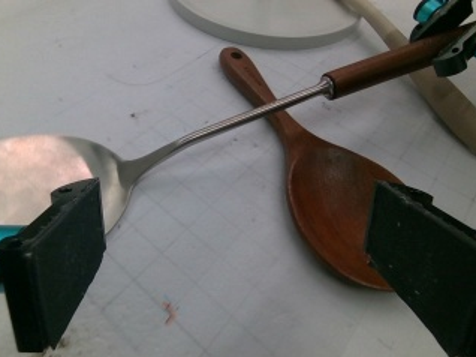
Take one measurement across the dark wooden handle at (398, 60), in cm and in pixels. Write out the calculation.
True size ≈ 1.6 cm
Opposite edges: (395, 50), (403, 74)
Apparent size = √((403 - 395)² + (74 - 50)²) = 25 px
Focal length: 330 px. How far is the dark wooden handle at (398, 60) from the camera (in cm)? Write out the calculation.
Depth = focal length · true size / apparent size = 330 · 1.6 / 25 = 21.1 cm
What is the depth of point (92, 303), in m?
0.156
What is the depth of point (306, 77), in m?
0.271
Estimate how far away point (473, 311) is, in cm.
6.2
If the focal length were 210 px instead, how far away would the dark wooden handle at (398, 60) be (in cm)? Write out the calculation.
Depth = focal length · true size / apparent size = 210 · 1.6 / 25 = 13.4 cm
